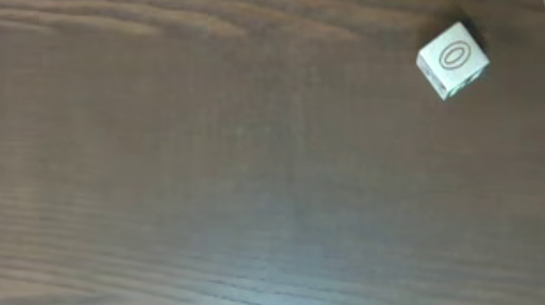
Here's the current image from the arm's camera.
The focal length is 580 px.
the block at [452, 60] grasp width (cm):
3.4
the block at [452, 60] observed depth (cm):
33.6
